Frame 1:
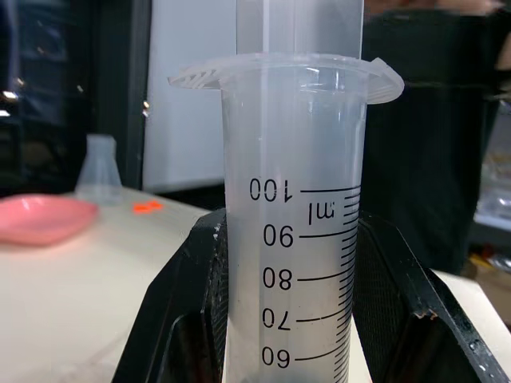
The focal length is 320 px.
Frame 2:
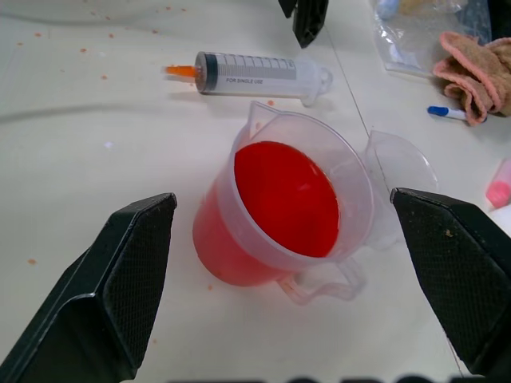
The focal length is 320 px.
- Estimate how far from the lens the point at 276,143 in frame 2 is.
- It's 202 mm away.
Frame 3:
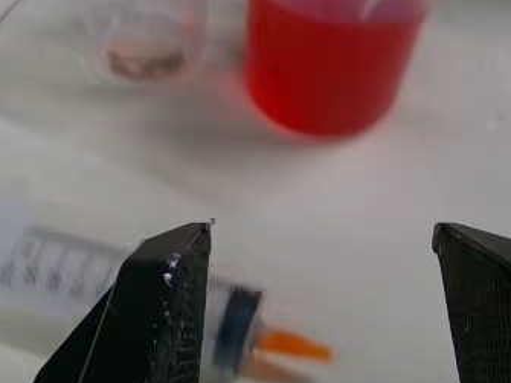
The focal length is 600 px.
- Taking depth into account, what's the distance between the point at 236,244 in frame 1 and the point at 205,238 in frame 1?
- Just about 8 mm.
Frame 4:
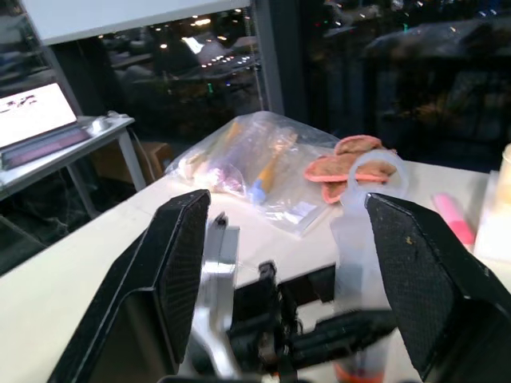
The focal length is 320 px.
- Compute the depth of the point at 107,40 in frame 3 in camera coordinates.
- The depth is 320 mm.
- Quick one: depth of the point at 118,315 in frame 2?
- The depth is 62 mm.
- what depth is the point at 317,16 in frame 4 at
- It's about 1023 mm away.
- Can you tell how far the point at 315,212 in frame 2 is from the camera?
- 205 mm, roughly.
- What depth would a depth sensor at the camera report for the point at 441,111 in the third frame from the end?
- Estimated at 450 mm.
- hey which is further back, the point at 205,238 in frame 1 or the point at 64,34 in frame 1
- Farther: the point at 64,34 in frame 1
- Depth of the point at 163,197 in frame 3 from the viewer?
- It's about 293 mm away.
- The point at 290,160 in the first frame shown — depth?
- Looks like 70 mm.
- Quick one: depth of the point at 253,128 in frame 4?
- About 751 mm from the camera.
